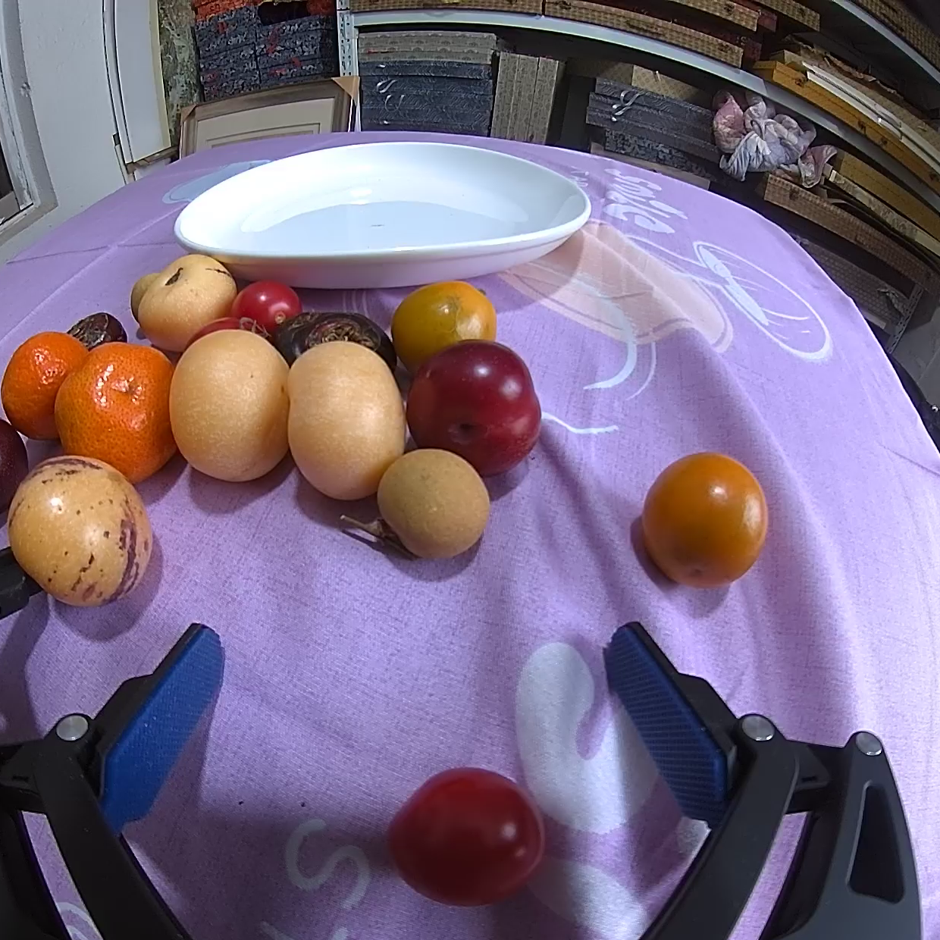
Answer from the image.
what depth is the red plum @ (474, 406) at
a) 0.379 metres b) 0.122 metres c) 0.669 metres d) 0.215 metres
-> b) 0.122 metres
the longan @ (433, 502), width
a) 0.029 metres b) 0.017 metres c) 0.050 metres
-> a) 0.029 metres
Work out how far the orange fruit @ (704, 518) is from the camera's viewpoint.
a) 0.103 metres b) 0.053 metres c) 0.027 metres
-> a) 0.103 metres
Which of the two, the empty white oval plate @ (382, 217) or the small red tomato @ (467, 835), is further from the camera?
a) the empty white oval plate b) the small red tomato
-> a) the empty white oval plate
